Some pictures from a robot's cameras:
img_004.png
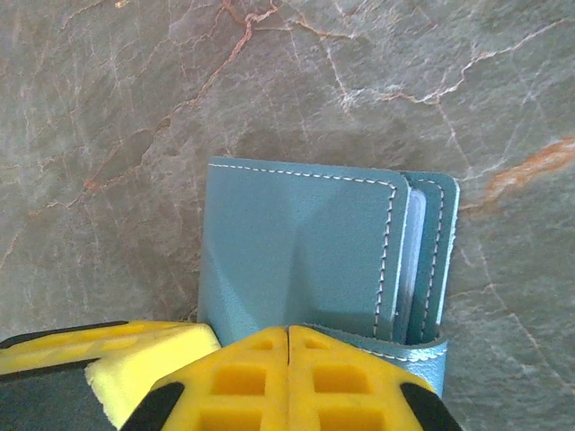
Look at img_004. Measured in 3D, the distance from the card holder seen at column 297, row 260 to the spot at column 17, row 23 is 273 mm.
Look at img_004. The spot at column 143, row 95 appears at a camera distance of 165 mm.
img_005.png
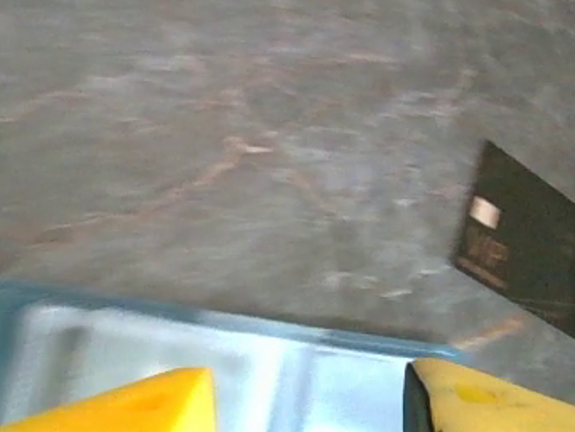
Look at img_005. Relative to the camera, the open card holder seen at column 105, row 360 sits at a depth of 166 mm.
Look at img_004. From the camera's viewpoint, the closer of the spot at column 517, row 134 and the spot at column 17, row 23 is the spot at column 517, row 134.
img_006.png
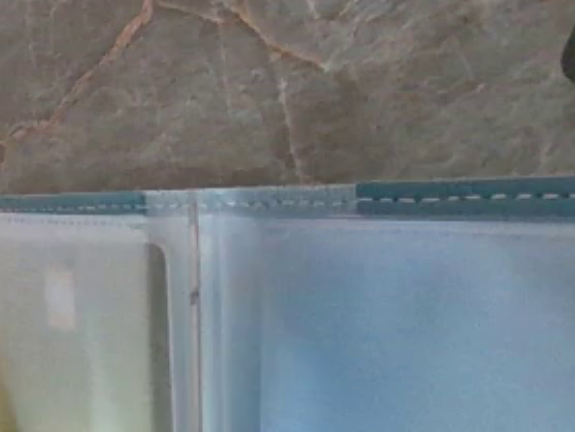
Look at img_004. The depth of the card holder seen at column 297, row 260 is 99 mm.
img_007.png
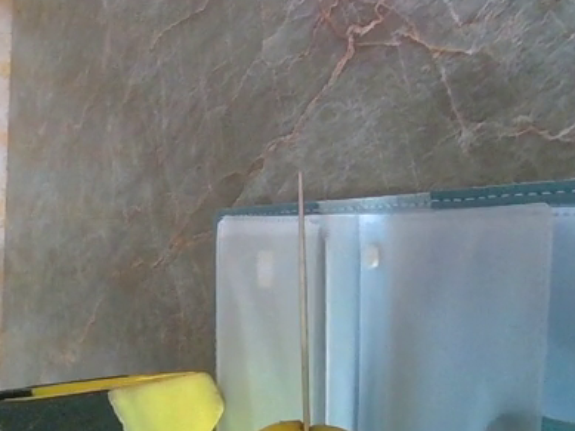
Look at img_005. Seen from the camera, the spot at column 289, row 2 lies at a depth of 213 mm.
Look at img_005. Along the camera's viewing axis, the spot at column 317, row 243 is 213 mm out.
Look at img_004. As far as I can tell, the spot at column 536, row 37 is 85 mm from the camera.
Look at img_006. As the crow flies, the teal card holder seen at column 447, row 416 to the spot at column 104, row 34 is 100 mm.
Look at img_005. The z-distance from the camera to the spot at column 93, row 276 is 176 mm.
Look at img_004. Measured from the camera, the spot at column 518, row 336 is 87 mm away.
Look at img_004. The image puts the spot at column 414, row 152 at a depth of 100 mm.
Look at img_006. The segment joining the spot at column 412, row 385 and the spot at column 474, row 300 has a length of 14 mm.
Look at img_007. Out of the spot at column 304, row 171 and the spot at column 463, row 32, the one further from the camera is the spot at column 304, row 171.
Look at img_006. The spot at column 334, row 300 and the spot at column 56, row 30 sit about 92 mm from each other.
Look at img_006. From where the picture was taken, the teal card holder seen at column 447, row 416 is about 101 mm away.
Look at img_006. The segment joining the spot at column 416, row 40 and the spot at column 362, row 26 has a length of 10 mm.
